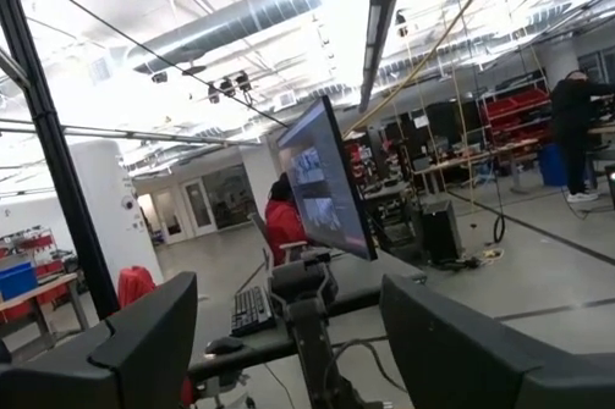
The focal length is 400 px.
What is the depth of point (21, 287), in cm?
342.9
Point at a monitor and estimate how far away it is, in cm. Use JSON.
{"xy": [313, 154], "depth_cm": 118.0}
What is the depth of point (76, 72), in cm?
369.6
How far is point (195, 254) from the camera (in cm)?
524.6
